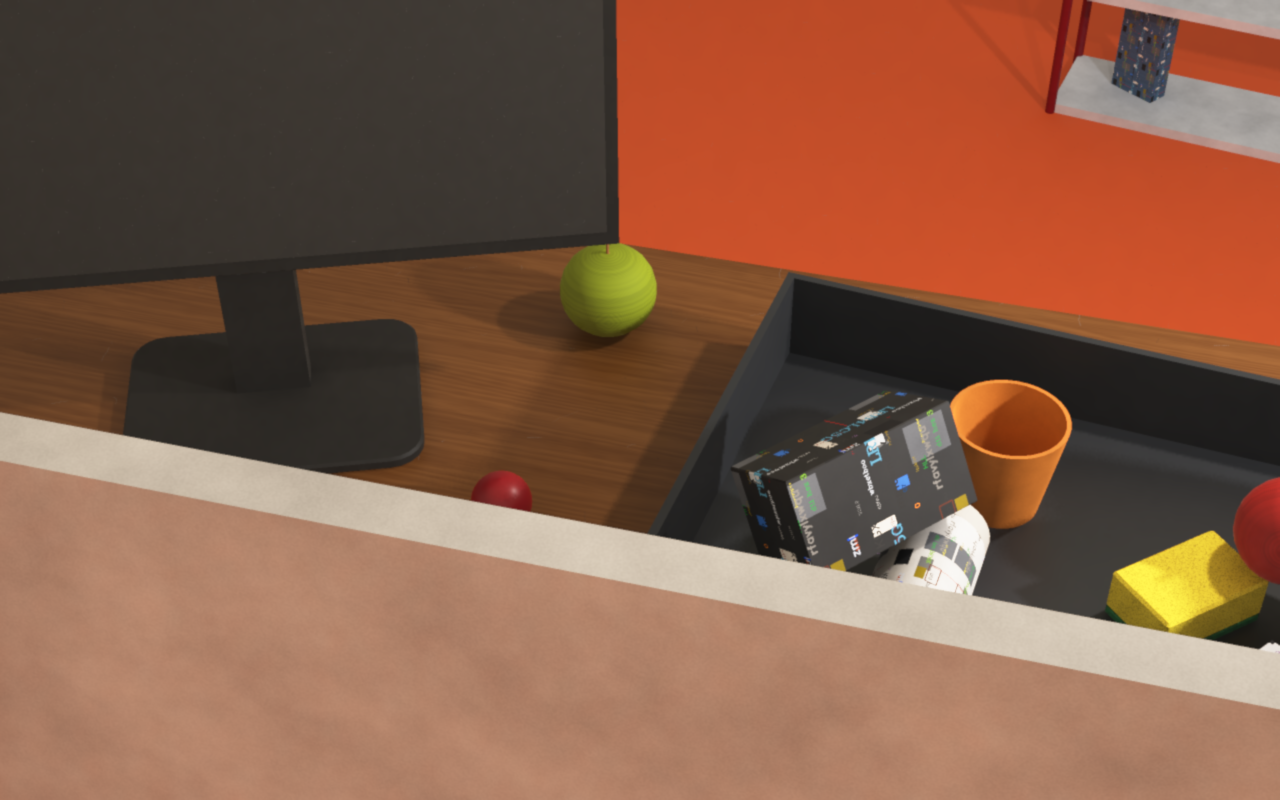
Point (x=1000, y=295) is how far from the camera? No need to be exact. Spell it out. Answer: two hundred seventy-eight centimetres
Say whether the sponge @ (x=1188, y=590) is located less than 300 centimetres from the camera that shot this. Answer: yes
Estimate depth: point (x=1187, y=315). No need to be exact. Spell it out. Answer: two hundred seventy-four centimetres
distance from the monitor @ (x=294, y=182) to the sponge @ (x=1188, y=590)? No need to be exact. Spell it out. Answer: sixty-six centimetres
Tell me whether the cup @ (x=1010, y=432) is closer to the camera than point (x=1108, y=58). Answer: yes
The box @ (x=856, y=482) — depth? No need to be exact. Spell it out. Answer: one hundred fourteen centimetres
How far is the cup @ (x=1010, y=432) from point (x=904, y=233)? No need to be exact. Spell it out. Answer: one hundred sixty-three centimetres
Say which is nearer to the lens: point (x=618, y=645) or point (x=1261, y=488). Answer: point (x=618, y=645)
